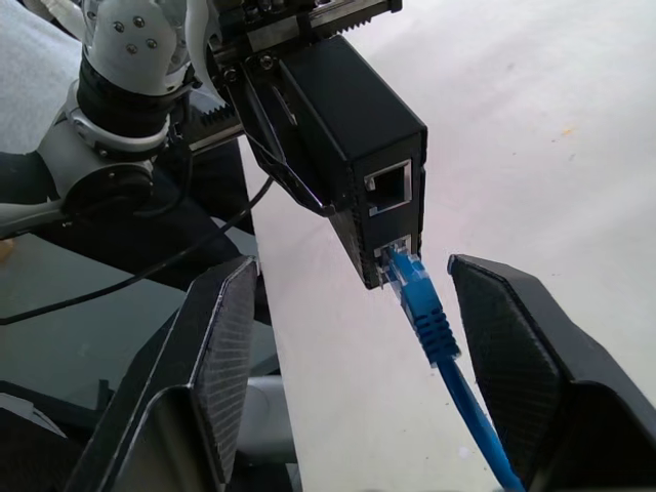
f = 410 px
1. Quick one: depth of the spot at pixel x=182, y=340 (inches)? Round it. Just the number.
3
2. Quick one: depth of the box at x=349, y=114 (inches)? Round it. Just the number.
4
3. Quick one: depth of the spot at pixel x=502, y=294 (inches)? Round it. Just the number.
3
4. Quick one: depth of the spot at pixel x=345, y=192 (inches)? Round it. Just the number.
4
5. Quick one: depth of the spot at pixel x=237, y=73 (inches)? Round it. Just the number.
5
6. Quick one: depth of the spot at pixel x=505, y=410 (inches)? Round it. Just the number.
3
